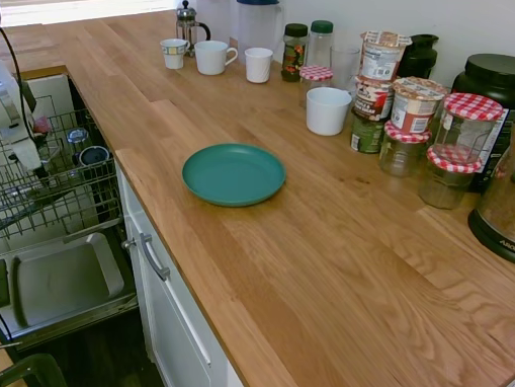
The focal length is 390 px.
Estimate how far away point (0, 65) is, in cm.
88.6
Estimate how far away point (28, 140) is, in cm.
93.6
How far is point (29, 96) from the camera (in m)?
0.869
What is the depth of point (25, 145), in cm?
93.1
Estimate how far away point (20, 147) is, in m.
0.927
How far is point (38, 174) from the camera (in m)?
1.057
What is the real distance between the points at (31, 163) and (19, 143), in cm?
5.6
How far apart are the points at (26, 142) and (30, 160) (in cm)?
4.6
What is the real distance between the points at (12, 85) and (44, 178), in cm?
31.5
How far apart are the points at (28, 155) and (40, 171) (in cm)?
12.7
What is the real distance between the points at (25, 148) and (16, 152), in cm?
2.2
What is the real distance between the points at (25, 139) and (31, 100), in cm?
11.3
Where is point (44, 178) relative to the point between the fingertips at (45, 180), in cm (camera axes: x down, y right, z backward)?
-0.7, 0.4, 1.6
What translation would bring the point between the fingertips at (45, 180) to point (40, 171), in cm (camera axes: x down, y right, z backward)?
-2.7, 0.4, 3.3
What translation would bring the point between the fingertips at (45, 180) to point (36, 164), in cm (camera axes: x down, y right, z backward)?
-4.8, 4.0, 13.2
